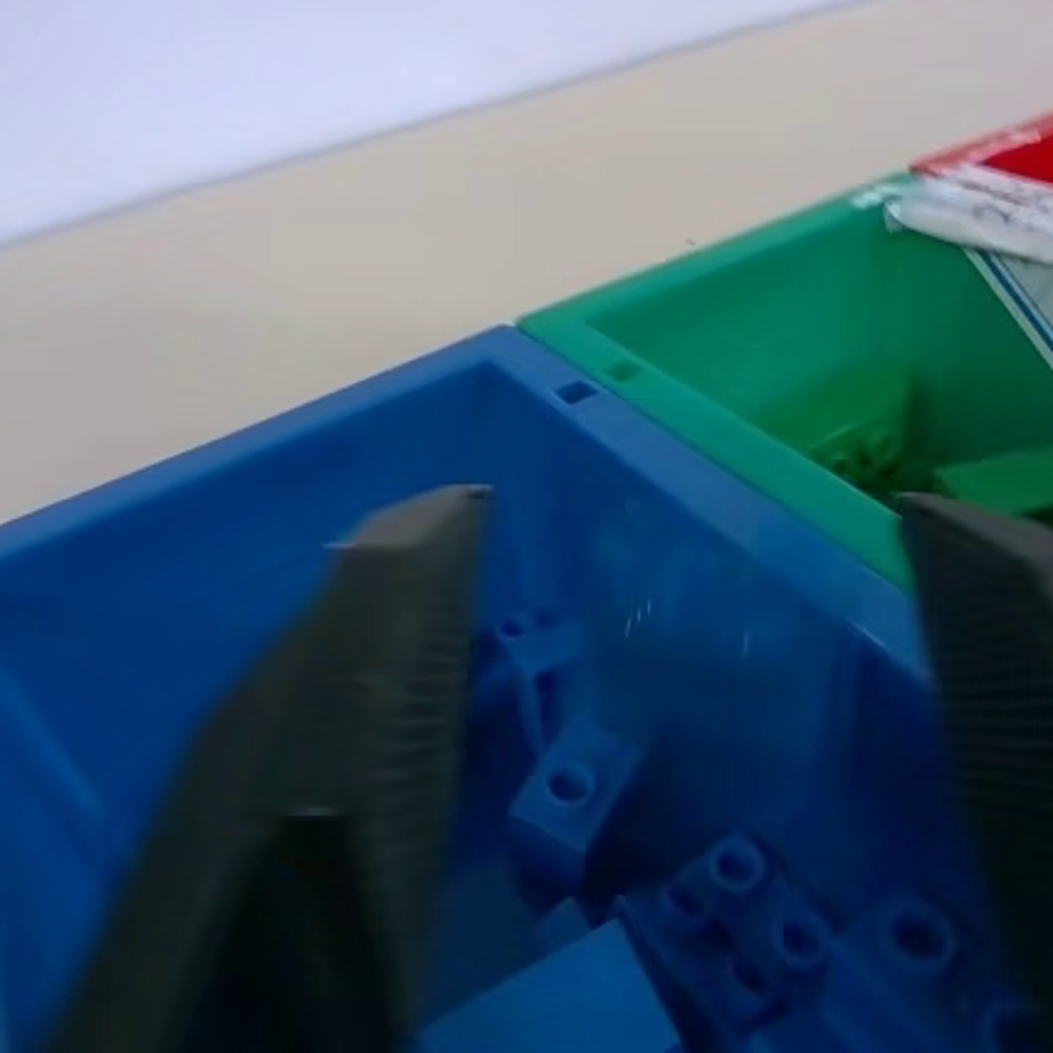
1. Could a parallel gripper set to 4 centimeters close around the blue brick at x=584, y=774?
Yep
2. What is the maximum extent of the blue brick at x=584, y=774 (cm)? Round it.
About 3 centimeters
